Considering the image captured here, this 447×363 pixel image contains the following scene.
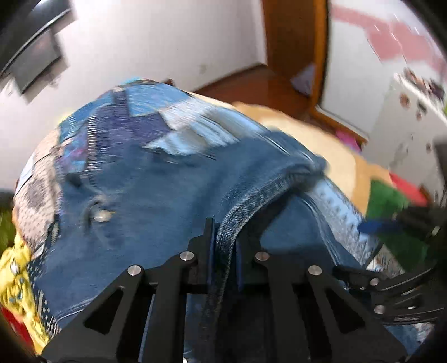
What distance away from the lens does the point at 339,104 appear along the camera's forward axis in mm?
843

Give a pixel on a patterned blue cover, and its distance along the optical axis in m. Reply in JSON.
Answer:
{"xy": [134, 111], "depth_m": 0.417}

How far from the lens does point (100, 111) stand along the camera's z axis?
0.362m

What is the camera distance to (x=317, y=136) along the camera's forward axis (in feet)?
0.814

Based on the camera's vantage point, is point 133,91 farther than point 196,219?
Yes

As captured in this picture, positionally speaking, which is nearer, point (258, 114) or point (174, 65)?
point (258, 114)

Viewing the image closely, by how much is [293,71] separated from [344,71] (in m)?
0.979

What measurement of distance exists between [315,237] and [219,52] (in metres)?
1.767

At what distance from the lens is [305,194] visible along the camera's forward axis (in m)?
0.170

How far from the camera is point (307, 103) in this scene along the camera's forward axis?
119.7cm

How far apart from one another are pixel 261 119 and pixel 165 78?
4.245 ft

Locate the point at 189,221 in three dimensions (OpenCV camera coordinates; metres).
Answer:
(-0.038, 0.045, 0.183)

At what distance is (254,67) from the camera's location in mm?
1739

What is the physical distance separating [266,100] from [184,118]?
1.129 m

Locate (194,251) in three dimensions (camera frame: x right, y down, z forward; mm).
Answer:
(-16, 37, 82)

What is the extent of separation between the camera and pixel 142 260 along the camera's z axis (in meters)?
0.159

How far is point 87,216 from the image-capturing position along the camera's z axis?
169mm

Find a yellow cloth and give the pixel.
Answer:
(17, 268)

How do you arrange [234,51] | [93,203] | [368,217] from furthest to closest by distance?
[234,51] > [93,203] > [368,217]
